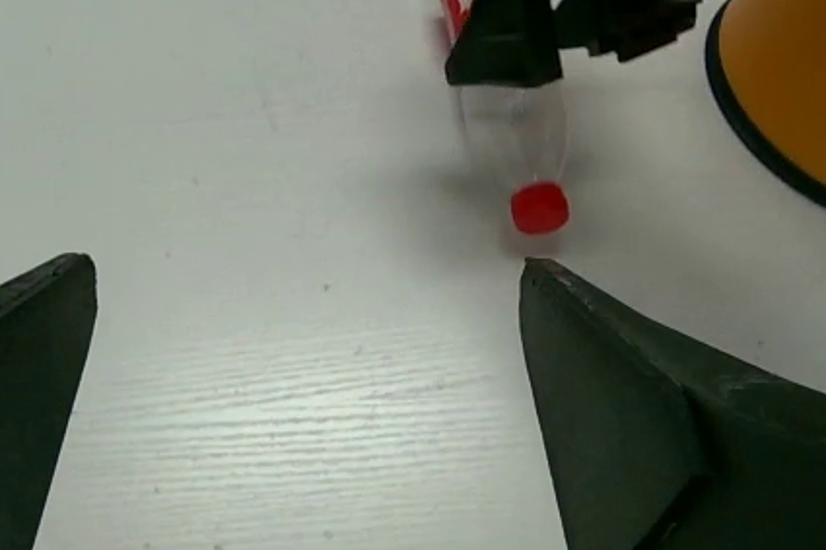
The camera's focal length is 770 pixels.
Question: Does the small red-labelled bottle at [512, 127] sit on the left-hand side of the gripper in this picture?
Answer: nope

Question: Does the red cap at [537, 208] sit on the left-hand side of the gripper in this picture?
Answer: nope

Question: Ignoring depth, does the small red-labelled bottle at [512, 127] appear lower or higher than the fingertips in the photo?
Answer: higher

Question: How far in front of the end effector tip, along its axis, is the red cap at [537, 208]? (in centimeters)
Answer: 18 cm

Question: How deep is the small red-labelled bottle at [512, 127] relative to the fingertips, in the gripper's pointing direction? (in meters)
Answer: 0.27 m

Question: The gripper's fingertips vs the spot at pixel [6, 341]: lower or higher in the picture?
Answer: higher

